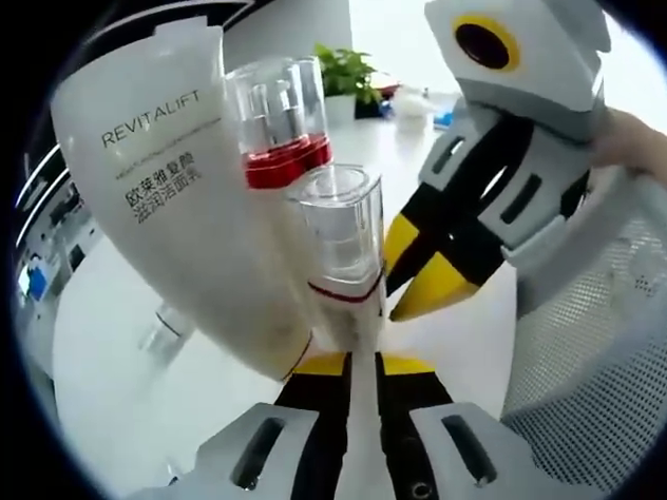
1. What distance is the big white tube at (174, 196) from the camera at? A rough figure will do.
2 inches.
2. Depth-wise, which is further back, the surface at (201, 133) or the red collar at (286, 164)?
The red collar at (286, 164).
3. the depth at the surface at (298, 179)? A rough figure will do.
3 inches.
4. whether the surface at (469, 362) is farther from the viewer than the surface at (259, 251)
(yes/no)
Yes.
